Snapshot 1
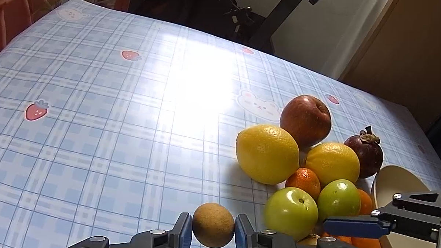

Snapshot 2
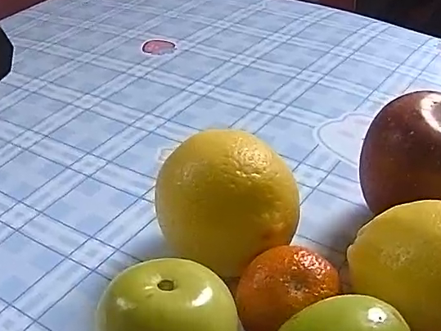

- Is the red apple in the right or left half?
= right
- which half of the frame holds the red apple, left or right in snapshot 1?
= right
